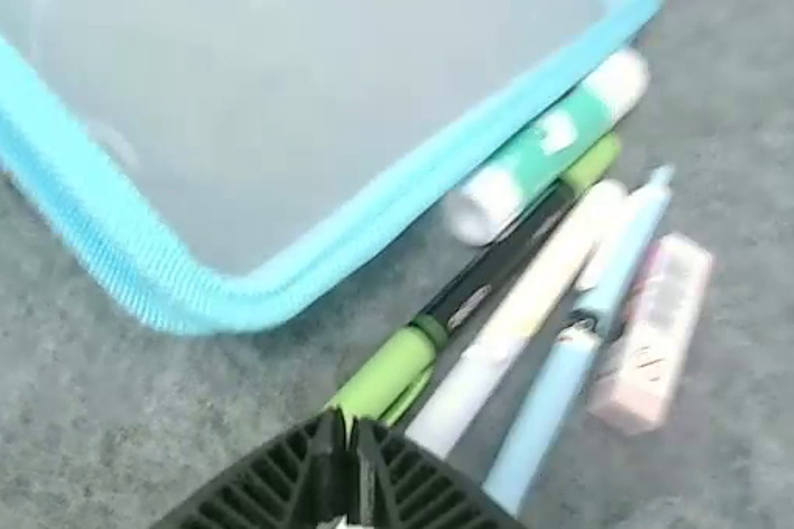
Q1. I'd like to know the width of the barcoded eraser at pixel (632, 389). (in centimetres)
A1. 1.9 cm wide.

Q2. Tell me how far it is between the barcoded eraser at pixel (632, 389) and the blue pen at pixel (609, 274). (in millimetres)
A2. Roughly 38 mm.

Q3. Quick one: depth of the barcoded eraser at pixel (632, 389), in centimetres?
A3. Somewhere near 19.1 cm.

